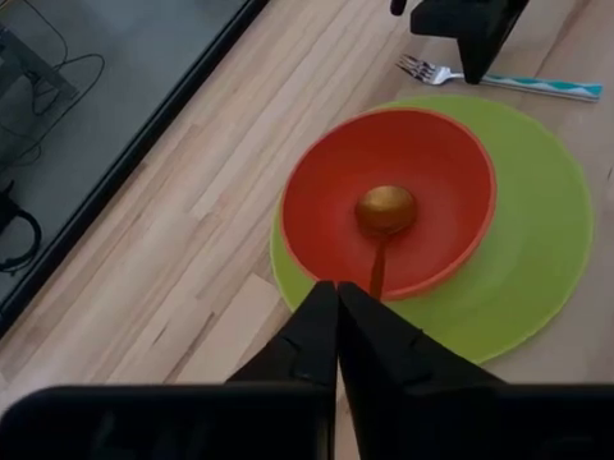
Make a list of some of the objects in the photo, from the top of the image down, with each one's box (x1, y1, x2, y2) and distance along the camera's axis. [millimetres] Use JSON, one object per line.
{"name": "fork with teal handle", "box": [397, 55, 602, 102], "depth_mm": 440}
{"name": "green plate", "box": [270, 96, 594, 363], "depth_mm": 306}
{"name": "red bowl", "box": [281, 109, 496, 300], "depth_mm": 319}
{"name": "gold spoon", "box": [354, 185, 417, 300], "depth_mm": 339}

